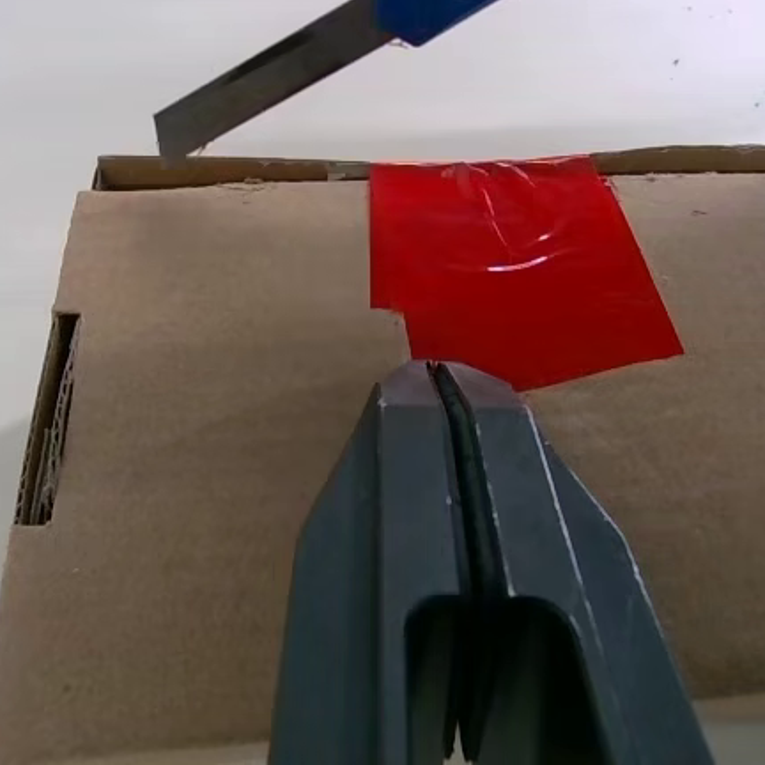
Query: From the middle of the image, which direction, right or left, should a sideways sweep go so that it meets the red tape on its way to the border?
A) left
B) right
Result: B) right
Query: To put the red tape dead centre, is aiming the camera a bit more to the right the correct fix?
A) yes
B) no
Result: A) yes
